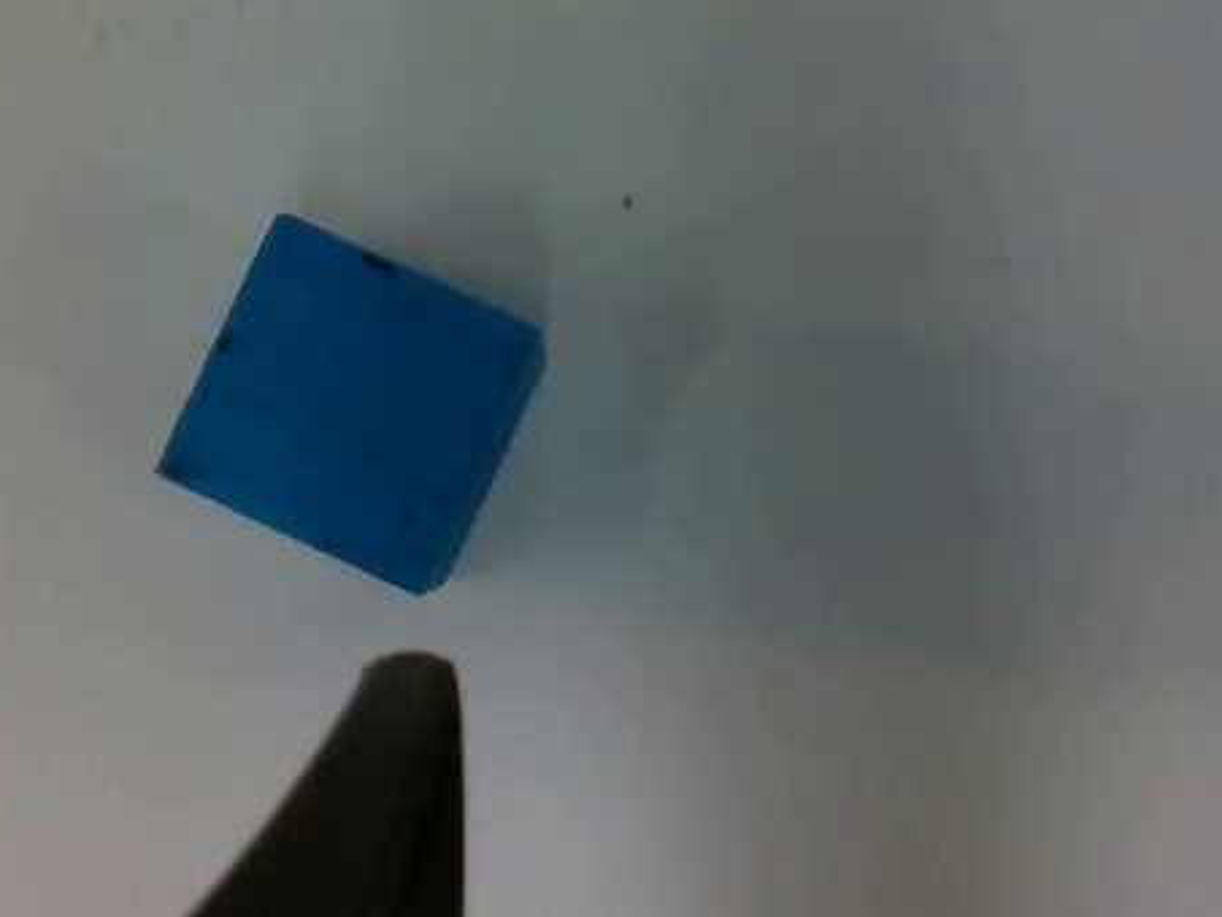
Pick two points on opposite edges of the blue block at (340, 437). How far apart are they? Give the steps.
True size ≈ 4.9 cm
Endpoints: (295, 536), (416, 273)
Size in pixels = √((416 - 295)² + (536 - 273)²) = 289 px
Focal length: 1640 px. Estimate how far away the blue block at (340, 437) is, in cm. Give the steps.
Distance from the camera = focal length · true size / size in pixels = 1640 · 4.9 / 289 = 27.8 cm
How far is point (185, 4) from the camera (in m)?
0.34
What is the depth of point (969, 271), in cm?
32.3
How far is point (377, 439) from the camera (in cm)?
27.5
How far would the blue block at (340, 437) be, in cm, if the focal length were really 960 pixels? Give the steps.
Distance from the camera = focal length · true size / size in pixels = 960 · 4.9 / 289 = 16.3 cm
